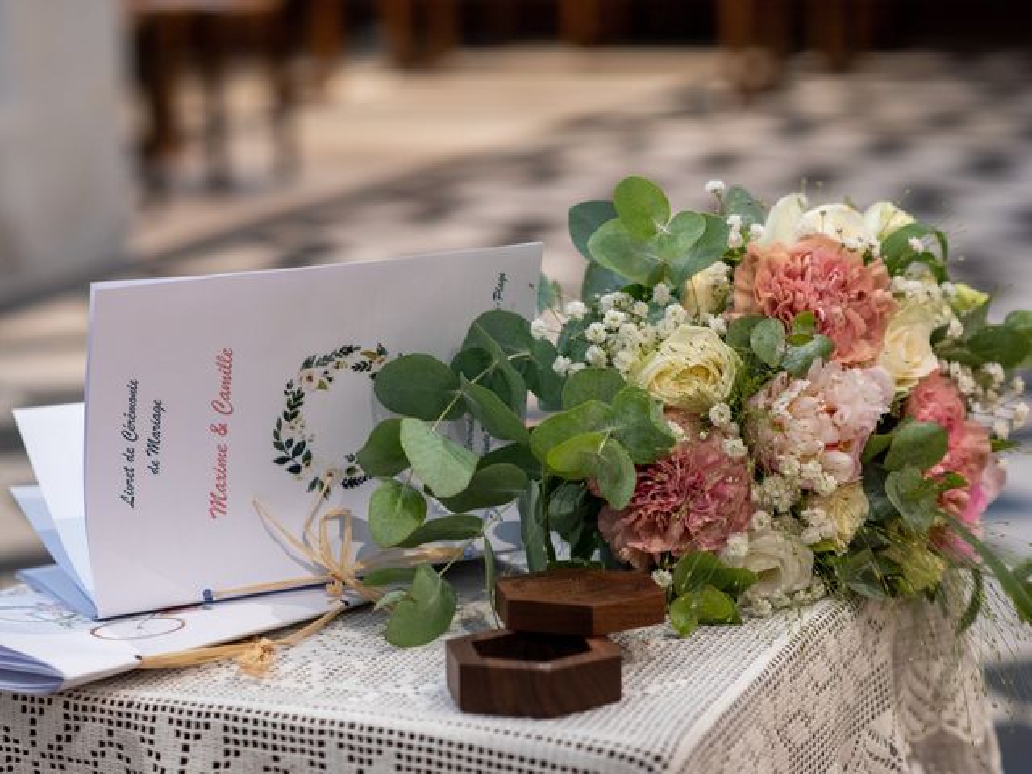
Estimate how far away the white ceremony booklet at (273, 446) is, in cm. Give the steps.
Edges: (97, 612), (538, 244)
True span ≈ 24.2 cm
Apparent span = √((538 - 97)² + (612 - 244)²) = 574 px
Focal length ≈ 2110 px
Depth = focal length × true span / apparent span = 2110 × 24.2 / 574 = 89.0 cm
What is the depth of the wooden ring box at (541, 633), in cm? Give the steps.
Edges: (449, 692), (663, 591)
True span ≈ 9.1 cm
Apparent span = √((663 - 449)² + (692 - 591)²) = 237 px
Depth = focal length × true span / apparent span = 2110 × 9.1 / 237 = 81.0 cm
